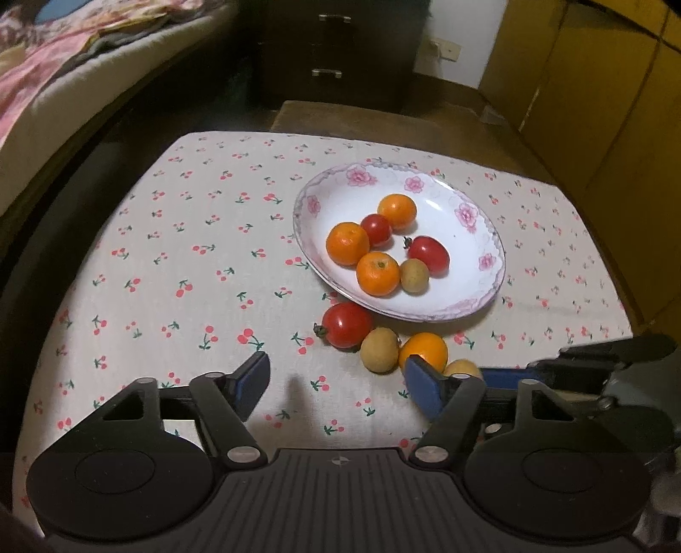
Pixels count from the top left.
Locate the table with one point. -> (179, 238)
